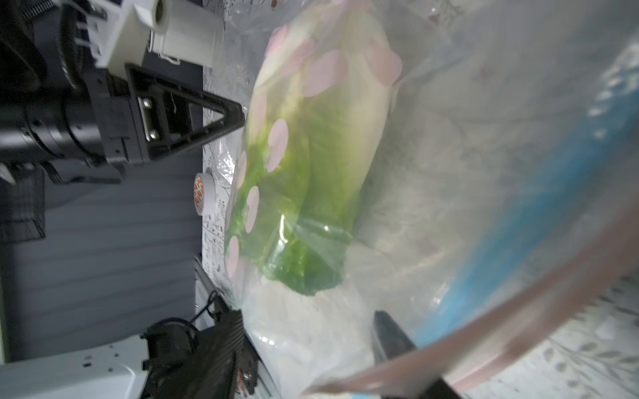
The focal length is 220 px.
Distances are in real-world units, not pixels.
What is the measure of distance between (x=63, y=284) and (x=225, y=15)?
0.625m

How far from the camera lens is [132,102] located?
0.147 meters

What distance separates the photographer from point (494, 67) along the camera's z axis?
122 millimetres

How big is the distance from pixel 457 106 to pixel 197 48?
0.436m

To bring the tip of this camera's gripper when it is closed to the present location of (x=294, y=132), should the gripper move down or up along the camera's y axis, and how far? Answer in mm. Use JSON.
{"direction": "up", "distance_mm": 83}

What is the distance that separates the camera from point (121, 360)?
1.034 ft

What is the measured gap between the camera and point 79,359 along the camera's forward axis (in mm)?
299

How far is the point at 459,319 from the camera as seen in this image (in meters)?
0.139

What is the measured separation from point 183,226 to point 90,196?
0.656 ft

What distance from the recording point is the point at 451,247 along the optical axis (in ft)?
0.463

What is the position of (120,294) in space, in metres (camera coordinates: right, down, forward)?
(-0.467, 0.229, 0.554)

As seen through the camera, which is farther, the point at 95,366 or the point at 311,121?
the point at 95,366

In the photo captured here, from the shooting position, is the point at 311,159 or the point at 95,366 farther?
the point at 95,366

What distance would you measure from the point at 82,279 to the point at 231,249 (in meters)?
0.591

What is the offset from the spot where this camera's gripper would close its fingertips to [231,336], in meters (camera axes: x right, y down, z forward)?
(-0.028, -0.004, -0.015)

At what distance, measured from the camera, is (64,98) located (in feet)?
0.548

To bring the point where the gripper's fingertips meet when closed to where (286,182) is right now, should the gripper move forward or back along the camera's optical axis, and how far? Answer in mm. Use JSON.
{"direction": "forward", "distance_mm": 27}

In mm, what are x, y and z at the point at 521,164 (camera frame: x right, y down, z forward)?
(109, -15, 115)

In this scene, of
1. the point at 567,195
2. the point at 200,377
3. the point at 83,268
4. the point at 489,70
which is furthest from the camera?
the point at 83,268

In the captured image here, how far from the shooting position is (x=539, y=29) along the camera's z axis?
4.28 inches

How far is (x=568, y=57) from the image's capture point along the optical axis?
10.2cm

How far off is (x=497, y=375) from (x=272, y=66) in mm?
212

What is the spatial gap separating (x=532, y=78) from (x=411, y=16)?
3.40 inches

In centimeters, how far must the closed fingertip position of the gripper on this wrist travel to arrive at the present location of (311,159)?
7.3

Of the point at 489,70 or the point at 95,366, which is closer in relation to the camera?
the point at 489,70

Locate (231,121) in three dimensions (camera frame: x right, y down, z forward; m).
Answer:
(-0.062, -0.055, 0.179)

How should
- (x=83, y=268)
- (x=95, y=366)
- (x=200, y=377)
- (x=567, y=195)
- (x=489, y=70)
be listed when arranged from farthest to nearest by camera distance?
(x=83, y=268) > (x=95, y=366) > (x=489, y=70) > (x=567, y=195) > (x=200, y=377)
